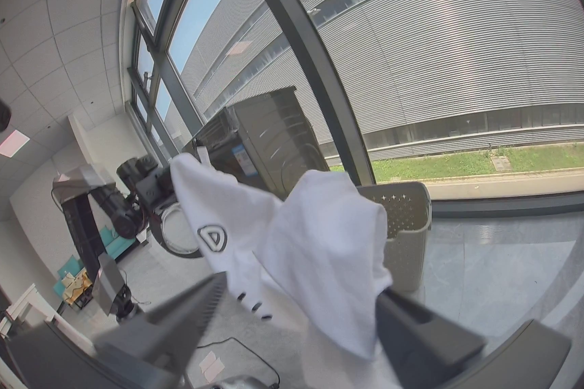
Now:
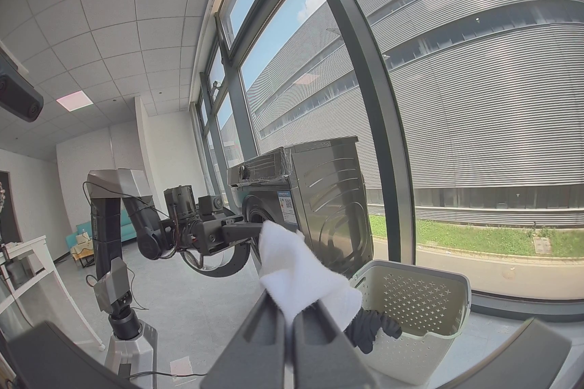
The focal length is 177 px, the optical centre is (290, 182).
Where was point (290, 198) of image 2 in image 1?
[245, 151]
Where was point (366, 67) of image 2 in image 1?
[292, 24]
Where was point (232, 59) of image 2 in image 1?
[158, 45]
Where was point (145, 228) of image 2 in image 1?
[117, 211]
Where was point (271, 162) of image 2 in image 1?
[219, 124]
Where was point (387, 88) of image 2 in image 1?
[314, 38]
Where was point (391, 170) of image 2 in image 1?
[331, 110]
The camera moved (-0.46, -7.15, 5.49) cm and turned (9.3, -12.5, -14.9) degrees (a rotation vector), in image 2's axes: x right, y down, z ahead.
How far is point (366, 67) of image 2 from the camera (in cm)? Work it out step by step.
Same point in image 1: (292, 24)
Lens distortion: too large to triangulate
Estimated depth ≈ 58.1 cm
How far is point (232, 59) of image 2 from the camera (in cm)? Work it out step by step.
Same point in image 1: (158, 45)
Lens distortion: too large to triangulate
Estimated depth ≈ 159.2 cm
